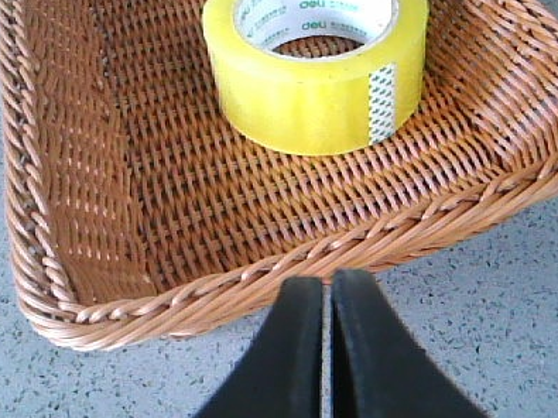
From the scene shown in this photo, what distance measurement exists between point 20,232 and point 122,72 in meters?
0.15

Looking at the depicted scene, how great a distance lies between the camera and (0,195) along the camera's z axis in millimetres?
363

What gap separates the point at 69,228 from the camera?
280 millimetres

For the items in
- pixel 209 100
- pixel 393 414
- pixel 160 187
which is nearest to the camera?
pixel 393 414

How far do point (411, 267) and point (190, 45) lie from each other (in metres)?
0.19

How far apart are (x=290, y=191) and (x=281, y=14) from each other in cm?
10.8

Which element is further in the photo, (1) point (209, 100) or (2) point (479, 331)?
(1) point (209, 100)

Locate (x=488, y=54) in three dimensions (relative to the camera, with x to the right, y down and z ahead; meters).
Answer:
(0.104, -0.076, 0.332)

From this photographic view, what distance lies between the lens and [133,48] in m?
0.40

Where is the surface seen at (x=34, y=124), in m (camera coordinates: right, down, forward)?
(-0.100, -0.035, 0.296)

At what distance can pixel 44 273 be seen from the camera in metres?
0.25

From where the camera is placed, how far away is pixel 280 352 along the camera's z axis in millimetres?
89

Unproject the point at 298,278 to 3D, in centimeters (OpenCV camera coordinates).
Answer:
(0.3, 1.1, 11.0)

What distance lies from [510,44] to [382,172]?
0.09 meters

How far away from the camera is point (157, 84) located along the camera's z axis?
15.04 inches

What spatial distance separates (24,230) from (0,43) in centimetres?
11.5

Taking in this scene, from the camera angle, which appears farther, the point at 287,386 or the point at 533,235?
the point at 533,235

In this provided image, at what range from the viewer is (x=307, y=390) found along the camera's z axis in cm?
8.1

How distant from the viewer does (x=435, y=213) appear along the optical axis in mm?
245

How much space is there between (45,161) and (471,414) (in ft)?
0.81

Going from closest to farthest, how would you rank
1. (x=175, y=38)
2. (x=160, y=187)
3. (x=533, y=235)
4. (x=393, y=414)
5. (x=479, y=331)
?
1. (x=393, y=414)
2. (x=479, y=331)
3. (x=533, y=235)
4. (x=160, y=187)
5. (x=175, y=38)

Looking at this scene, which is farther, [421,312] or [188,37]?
[188,37]

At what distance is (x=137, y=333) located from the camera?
23.2 centimetres
